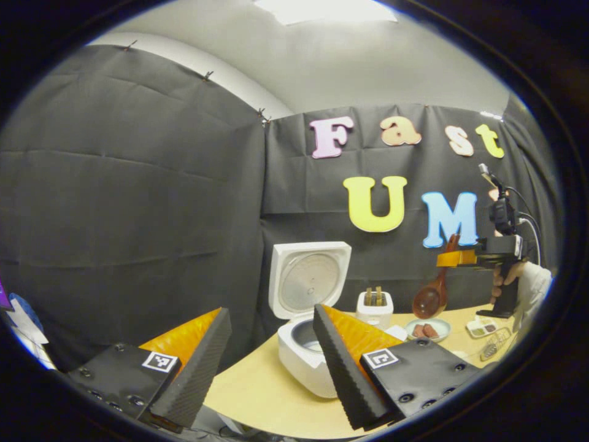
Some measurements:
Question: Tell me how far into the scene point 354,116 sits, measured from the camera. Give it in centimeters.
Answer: approx. 112.8 centimeters

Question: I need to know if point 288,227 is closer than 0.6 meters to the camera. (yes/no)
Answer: no

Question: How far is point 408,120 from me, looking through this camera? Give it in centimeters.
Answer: approx. 94.6 centimeters

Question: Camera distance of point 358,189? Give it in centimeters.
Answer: approx. 103.0 centimeters

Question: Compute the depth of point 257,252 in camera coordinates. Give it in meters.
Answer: approx. 1.204 meters

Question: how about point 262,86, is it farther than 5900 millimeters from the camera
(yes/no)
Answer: no

